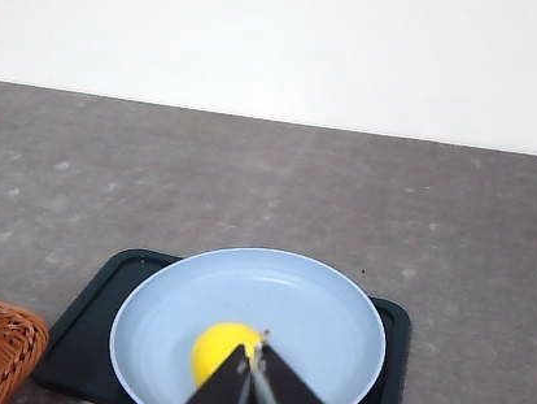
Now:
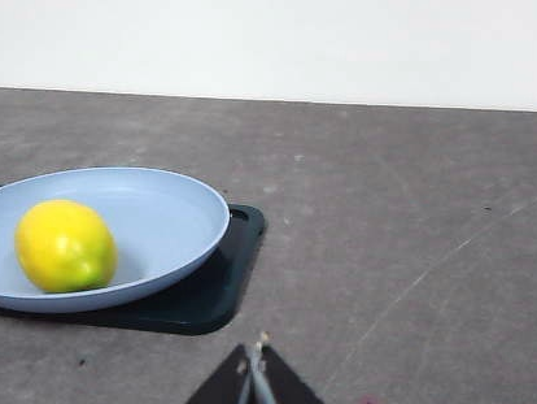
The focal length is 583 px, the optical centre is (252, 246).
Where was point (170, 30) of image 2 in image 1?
[301, 60]
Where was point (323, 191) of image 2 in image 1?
[464, 281]
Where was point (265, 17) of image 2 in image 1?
[403, 55]
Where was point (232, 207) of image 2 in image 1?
[377, 304]
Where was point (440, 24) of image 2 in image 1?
out of view
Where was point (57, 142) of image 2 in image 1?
[191, 185]
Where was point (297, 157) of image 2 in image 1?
[432, 227]
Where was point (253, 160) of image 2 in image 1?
[388, 228]
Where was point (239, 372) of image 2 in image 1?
on the gripper
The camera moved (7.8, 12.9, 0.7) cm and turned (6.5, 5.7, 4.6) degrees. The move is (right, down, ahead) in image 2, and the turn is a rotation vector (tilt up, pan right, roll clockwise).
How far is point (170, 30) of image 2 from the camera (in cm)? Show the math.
Match in image 1: (301, 60)
Lens distortion: small
Corrected for the turn = (301, 60) rotated by (-6.5, -5.7, -4.6) degrees = (230, 130)
Parallax in y = 130 - 30 = 100 px
Pixels from centre = 130 - 246 = -116 px
Depth = (focal length × move down - pixels from centre × move ahead) / parallax = (583 × 12.9 - (-116) × 0.7) / 100 = (7520.7 - (-81.2)) / 100 = 7601.9 / 100 = 76.0 cm
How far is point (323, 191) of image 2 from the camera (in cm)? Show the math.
Match in image 1: (464, 281)
Lens distortion: small
Corrected for the turn = (464, 281) rotated by (-6.5, -5.7, -4.6) degrees = (407, 331)
Parallax in y = 331 - 191 = 140 px
Pixels from centre = 331 - 246 = 85 px
Depth = (focal length × move down - pixels from centre × move ahead) / parallax = (583 × 12.9 - 85 × 0.7) / 140 = (7520.7 - 59.5) / 140 = 7461.2 / 140 = 53.3 cm
